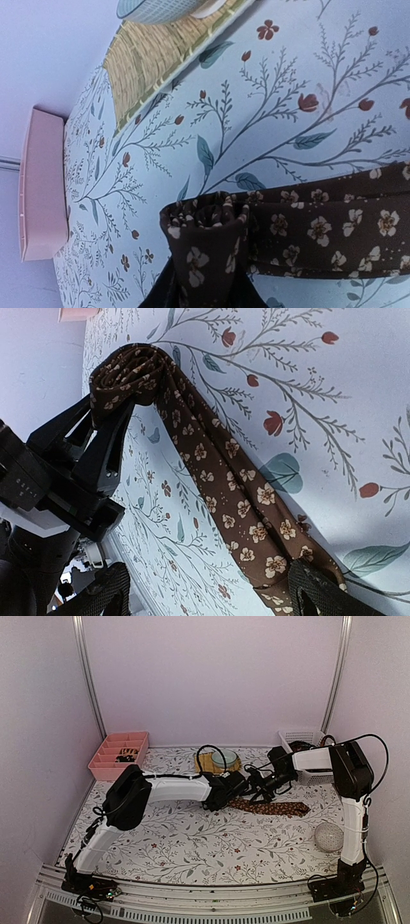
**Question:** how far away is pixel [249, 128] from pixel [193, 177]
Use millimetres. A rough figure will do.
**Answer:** 51

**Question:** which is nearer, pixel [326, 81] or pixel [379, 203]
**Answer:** pixel [379, 203]

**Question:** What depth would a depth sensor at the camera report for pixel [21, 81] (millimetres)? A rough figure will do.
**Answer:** 317

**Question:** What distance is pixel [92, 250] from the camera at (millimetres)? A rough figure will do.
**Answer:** 248

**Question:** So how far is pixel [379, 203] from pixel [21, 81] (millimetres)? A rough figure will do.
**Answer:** 532

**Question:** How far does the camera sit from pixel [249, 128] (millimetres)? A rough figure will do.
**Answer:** 127

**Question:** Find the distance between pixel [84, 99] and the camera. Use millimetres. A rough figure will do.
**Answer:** 350

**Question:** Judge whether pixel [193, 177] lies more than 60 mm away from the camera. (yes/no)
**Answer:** yes

